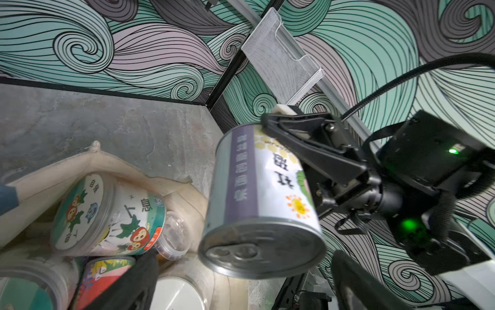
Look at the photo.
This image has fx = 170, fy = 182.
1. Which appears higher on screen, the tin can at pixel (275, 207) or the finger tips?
The tin can at pixel (275, 207)
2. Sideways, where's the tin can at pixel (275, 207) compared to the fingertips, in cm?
1.6 cm to the right
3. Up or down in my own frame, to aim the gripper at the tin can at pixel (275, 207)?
Up
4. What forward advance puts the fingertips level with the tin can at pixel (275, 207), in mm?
About 8 mm
